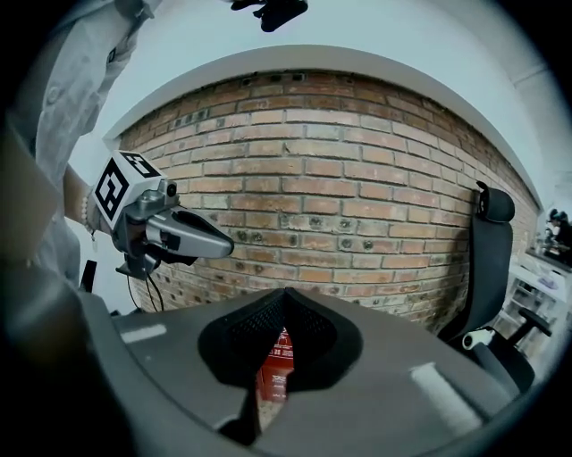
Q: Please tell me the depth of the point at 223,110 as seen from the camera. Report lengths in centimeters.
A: ~39.2 cm
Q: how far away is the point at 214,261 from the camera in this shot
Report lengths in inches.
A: ~19.4 in
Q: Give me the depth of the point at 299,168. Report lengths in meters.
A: ~0.401 m
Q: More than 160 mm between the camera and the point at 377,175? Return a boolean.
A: True
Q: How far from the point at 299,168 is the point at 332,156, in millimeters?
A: ~109 mm
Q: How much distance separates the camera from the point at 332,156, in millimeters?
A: ~385 mm
